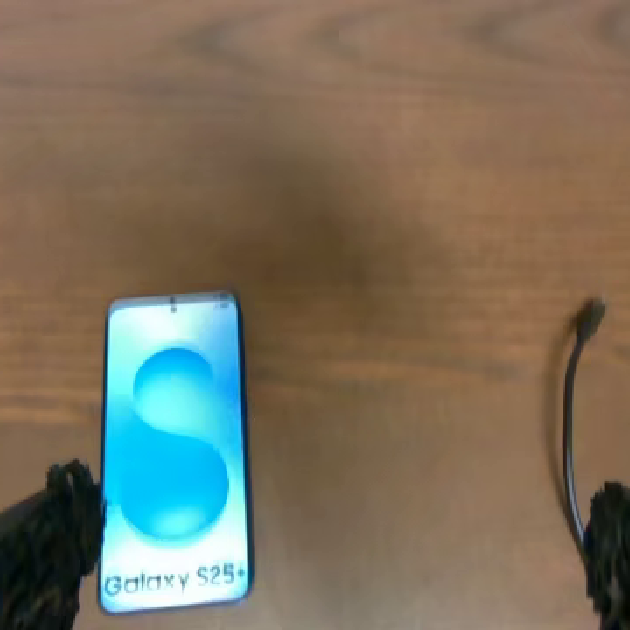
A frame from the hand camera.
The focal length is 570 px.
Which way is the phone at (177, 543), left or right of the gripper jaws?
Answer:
left
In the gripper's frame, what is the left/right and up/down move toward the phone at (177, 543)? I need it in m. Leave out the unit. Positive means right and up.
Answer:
(-0.08, -0.15)
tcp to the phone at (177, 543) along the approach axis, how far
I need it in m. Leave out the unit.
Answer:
0.13
